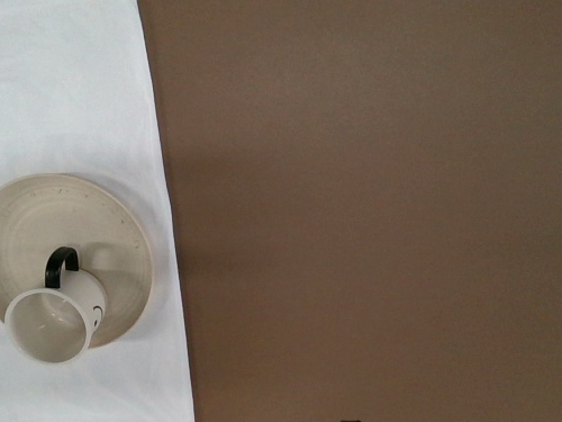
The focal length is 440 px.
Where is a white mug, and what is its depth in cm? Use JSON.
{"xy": [52, 321], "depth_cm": 56.3}
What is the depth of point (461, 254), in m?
0.540
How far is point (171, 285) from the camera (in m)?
0.555
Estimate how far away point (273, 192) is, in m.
0.519
